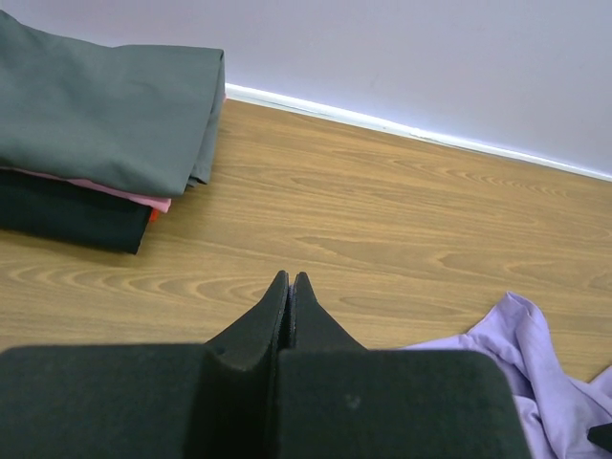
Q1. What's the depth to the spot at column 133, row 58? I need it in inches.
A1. 15.7

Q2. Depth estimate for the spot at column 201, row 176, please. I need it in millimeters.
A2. 386

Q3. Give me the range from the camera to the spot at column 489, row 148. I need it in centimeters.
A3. 66.4

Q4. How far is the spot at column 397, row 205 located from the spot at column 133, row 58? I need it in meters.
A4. 0.365

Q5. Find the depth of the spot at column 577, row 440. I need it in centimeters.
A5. 36.9

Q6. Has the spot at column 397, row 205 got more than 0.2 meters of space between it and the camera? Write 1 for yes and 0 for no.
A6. 1

